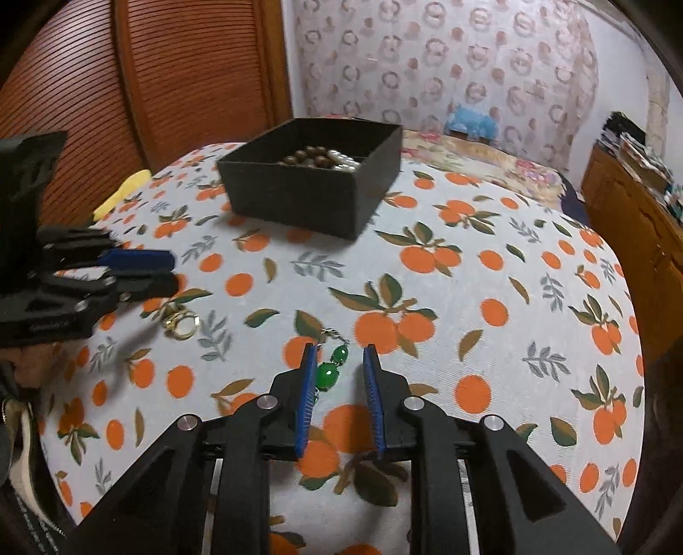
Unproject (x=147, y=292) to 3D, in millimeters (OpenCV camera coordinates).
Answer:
(-120, 3, 132)

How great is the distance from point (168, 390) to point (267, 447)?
0.102 m

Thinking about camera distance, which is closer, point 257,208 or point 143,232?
point 257,208

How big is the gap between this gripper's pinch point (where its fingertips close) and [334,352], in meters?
0.010

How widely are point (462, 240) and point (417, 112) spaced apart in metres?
1.992

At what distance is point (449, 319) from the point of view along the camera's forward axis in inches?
5.74

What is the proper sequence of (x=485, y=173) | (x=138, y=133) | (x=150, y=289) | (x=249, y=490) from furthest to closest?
(x=485, y=173)
(x=138, y=133)
(x=150, y=289)
(x=249, y=490)

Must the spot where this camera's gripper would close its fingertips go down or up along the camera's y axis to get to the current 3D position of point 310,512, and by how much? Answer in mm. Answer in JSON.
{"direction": "down", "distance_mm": 64}

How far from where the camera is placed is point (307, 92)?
181.7 cm

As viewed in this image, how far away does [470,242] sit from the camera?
188 mm

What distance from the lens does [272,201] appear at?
195mm

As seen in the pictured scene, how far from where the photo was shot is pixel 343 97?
1.749m

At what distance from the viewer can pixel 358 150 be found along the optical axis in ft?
0.832

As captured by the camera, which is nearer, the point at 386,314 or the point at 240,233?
the point at 386,314

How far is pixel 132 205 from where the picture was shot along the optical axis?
29.3 cm

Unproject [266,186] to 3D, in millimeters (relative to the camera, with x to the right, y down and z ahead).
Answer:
(-57, -78, 185)

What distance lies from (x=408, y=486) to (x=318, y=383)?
69 mm

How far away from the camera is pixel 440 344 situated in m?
0.137

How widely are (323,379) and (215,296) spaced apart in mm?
97

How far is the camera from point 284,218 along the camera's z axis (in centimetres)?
20.7

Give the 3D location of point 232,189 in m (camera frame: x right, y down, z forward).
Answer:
(-0.094, -0.086, 0.204)

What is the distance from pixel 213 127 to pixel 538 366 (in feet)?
4.044

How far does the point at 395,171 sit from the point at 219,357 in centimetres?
22.4

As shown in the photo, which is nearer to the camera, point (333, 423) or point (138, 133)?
point (333, 423)

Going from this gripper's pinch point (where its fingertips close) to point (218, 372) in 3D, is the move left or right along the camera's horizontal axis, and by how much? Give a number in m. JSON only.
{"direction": "left", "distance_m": 0.070}

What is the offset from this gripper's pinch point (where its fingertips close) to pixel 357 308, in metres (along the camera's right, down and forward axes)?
(0.009, -0.024, 0.026)

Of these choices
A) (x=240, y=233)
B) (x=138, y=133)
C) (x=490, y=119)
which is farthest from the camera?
(x=490, y=119)
